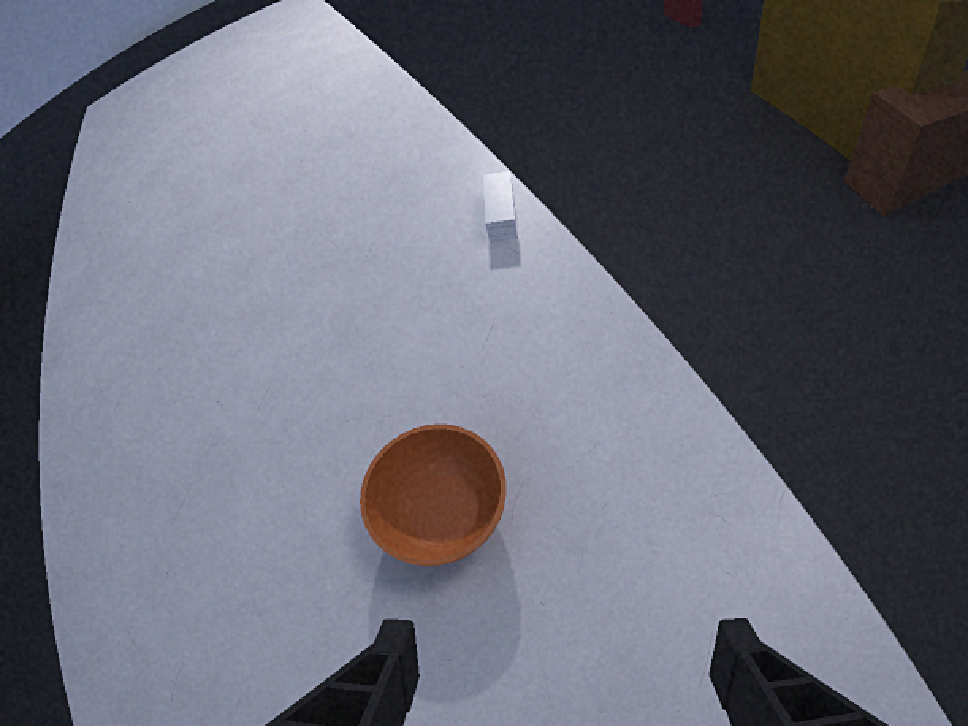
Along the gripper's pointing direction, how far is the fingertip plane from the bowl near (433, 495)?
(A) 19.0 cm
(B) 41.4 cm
(A)
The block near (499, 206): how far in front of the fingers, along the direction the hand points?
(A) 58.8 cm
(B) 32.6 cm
(B)
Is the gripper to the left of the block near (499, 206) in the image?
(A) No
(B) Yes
(A)
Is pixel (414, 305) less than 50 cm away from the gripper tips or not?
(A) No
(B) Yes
(B)
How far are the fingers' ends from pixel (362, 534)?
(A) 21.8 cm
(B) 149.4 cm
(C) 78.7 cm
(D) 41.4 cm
(A)
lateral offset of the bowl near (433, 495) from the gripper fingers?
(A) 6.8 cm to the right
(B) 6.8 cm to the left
(B)
